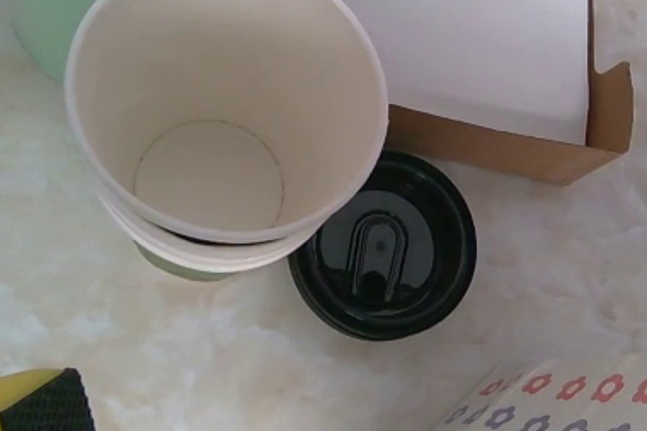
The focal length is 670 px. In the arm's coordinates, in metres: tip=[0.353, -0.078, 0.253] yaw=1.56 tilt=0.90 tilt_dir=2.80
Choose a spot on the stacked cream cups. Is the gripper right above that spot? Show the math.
Stacked cream cups: at (229, 99)
Going straight down, the gripper lands at: (213, 422)
Error right in the picture ≈ -0.016 m, ignoring height (the point only appears right of the landing spot because of the viewpoint)
Error up in the picture ≈ 0.120 m
Picture right, in the arm's axes = (cos(yaw), sin(yaw)) = (cos(1.56), sin(1.56)) = (0.011, 1.000)
Picture up, in the arm's axes = (-sin(yaw), cos(yaw)) = (-1.000, 0.011)
Move = error right × picture right + error up × picture up = -0.016 × (0.011, 1.000) + 0.120 × (-1.000, 0.011) = (-0.120, -0.015) m
Target = tip + move = (0.353, -0.078) + (-0.120, -0.015) = (0.233, -0.093) m
Length of the move = √((-0.120)² + (-0.015)²) = 0.121 m
Lined up (within 0.02 m)? 0.121 ≥ 0.02, so no
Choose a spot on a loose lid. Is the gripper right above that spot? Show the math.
Loose lid: at (382, 247)
Going straight down, the gripper lands at: (213, 422)
Error right in the picture ≈ 0.069 m
Error up in the picture ≈ 0.082 m
Picture right, in the arm's axes = (cos(yaw), sin(yaw)) = (cos(1.56), sin(1.56)) = (0.011, 1.000)
Picture up, in the arm's axes = (-sin(yaw), cos(yaw)) = (-1.000, 0.011)
Move = error right × picture right + error up × picture up = 0.069 × (0.011, 1.000) + 0.082 × (-1.000, 0.011) = (-0.081, 0.070) m
Target = tip + move = (0.353, -0.078) + (-0.081, 0.070) = (0.272, -0.008) m
Length of the move = √((-0.081)² + 0.070²) = 0.107 m
Lined up (within 0.02 m)? 0.107 ≥ 0.02, so no
